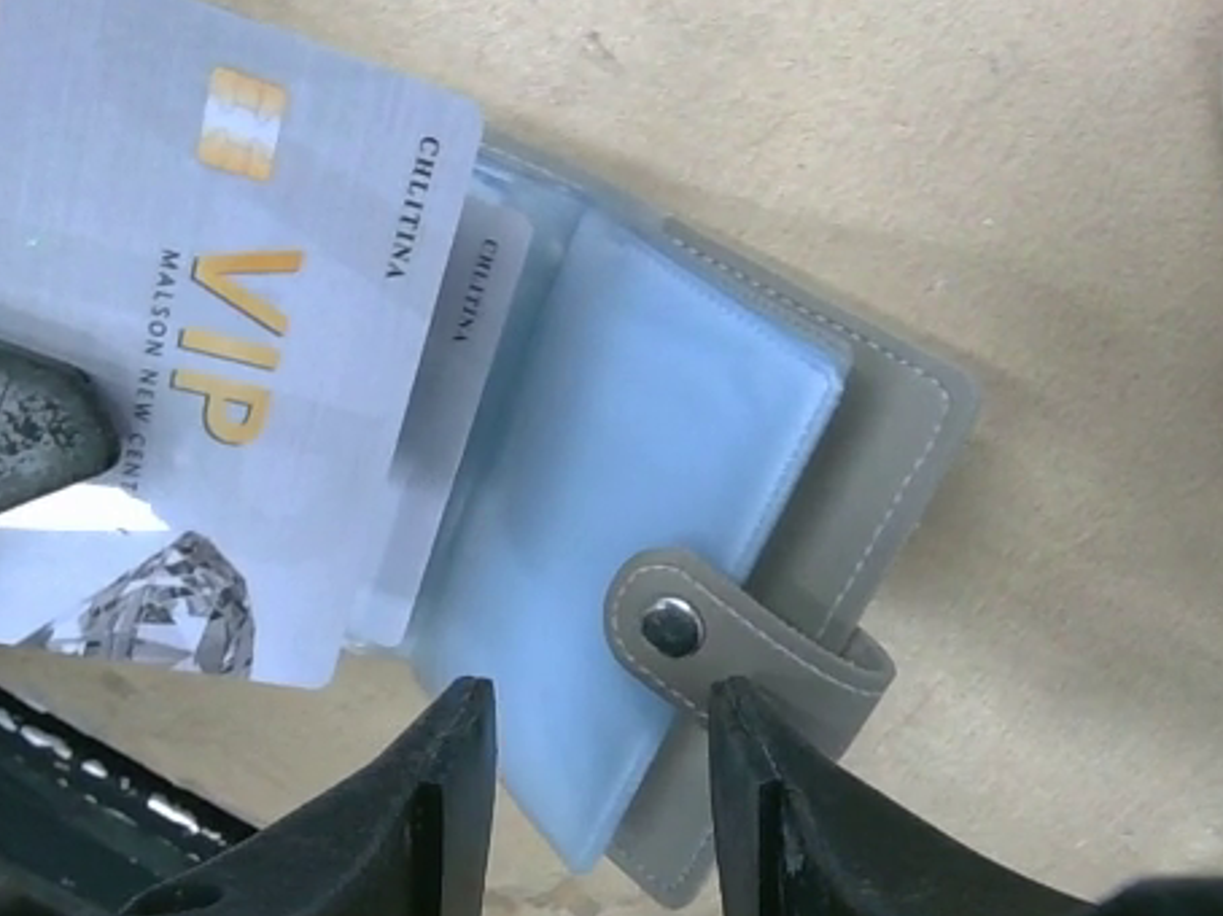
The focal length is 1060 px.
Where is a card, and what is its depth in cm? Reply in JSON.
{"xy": [219, 203], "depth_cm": 12.1}
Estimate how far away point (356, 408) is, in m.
0.136
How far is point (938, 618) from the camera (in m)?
0.193
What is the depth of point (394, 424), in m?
0.138
